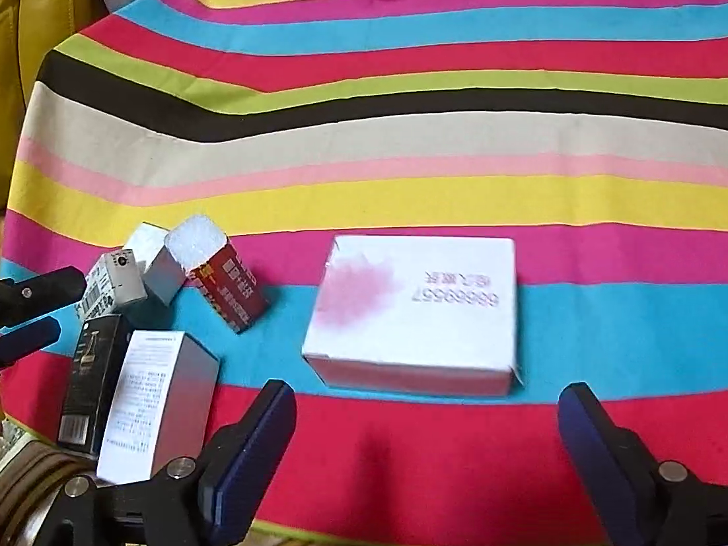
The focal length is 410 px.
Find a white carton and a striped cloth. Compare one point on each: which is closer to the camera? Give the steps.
White carton: at (419, 315), depth ≈ 16.3 cm
Striped cloth: at (687, 136), depth ≈ 27.2 cm
Depths: 16.3 < 27.2
Closer to the camera: white carton
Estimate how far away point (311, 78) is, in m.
0.385
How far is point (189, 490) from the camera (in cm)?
6.4
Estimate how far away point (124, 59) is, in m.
0.301
